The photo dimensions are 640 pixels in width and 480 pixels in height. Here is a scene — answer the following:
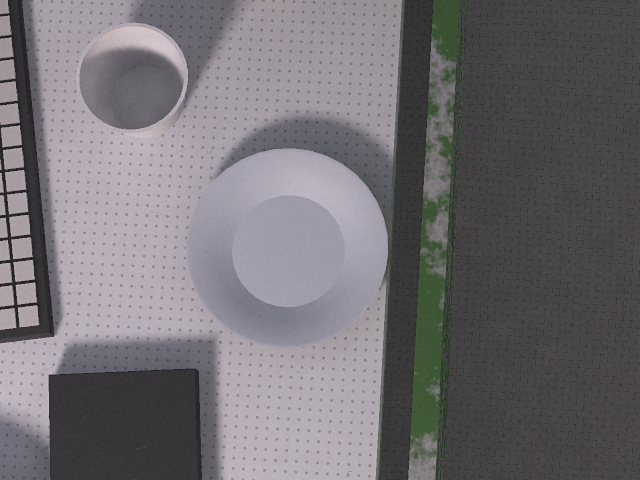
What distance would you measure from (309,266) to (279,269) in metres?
0.025

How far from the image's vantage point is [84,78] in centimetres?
177.8

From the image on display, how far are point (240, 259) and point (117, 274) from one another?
0.339ft

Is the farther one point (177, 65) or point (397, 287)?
point (397, 287)

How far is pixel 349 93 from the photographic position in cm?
183.6

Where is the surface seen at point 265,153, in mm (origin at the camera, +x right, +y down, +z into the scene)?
(-45, -71, 1810)

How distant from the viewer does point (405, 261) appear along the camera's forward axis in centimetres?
250.7

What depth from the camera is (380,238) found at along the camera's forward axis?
70.64 inches

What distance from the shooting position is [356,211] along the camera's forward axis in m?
1.806

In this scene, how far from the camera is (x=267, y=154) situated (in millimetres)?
1810

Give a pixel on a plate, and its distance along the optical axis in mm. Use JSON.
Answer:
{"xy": [287, 248], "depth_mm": 1814}

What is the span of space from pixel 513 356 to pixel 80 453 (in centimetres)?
81.7

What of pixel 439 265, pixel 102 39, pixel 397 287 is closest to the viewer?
pixel 439 265

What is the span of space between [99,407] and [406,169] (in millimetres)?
821

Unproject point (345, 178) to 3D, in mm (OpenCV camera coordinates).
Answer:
(21, -50, 1805)

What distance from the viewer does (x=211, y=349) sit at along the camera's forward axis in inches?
71.19

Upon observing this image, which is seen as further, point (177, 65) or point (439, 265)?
point (177, 65)

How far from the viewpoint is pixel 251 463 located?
1791 millimetres
